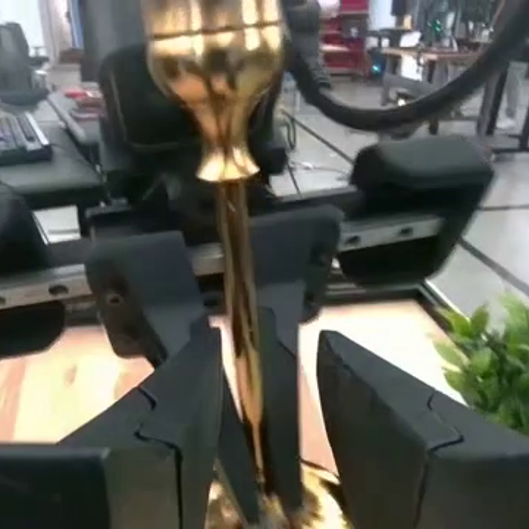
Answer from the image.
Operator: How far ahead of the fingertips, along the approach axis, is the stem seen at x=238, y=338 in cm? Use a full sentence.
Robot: The remaining forward travel before the fingers are even with the stem seen at x=238, y=338 is 1.0 cm.
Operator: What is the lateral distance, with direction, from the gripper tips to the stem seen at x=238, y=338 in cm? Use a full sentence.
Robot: Measured sideways from the fingers, the position of the stem seen at x=238, y=338 is 0.7 cm left.
